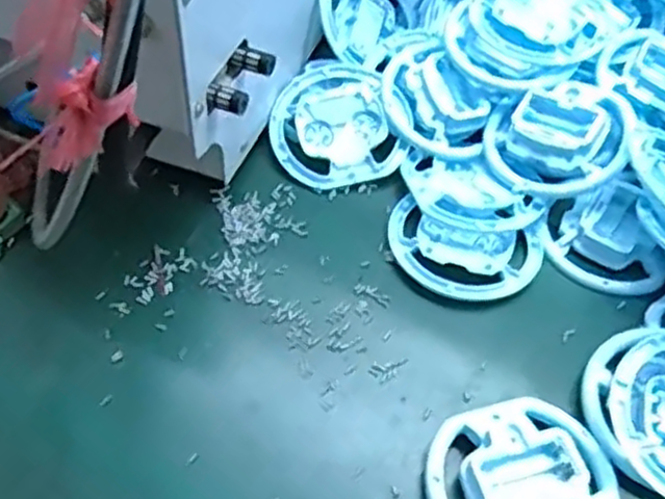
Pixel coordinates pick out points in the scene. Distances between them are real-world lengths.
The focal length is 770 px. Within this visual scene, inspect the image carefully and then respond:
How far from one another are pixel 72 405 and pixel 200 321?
93 millimetres

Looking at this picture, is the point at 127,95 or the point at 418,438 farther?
the point at 418,438

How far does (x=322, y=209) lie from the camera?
0.560 m

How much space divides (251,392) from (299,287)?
84 millimetres

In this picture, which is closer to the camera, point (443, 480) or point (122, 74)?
point (122, 74)

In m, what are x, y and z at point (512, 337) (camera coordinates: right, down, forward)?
(0.116, 0.057, 0.500)

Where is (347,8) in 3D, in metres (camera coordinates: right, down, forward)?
(0.012, -0.201, 0.643)

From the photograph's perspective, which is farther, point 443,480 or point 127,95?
point 443,480

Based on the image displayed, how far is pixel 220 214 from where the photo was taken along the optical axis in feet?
1.809

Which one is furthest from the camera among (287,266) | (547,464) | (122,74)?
(287,266)

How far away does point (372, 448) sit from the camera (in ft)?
1.472

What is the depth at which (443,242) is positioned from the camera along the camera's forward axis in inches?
21.29

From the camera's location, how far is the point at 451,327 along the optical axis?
0.503m

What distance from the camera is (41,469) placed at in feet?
1.409

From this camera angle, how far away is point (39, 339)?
18.82 inches

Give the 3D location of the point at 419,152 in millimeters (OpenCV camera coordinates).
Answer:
(65, -73, 579)

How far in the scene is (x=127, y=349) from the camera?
480 millimetres

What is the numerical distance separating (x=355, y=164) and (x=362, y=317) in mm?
130

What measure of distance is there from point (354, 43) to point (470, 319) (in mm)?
254

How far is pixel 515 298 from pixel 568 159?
4.20 inches

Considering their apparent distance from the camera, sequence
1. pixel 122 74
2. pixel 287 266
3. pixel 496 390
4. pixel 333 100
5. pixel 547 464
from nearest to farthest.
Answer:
pixel 122 74 → pixel 547 464 → pixel 496 390 → pixel 287 266 → pixel 333 100

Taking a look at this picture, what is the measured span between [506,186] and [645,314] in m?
0.128

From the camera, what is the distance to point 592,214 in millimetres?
550
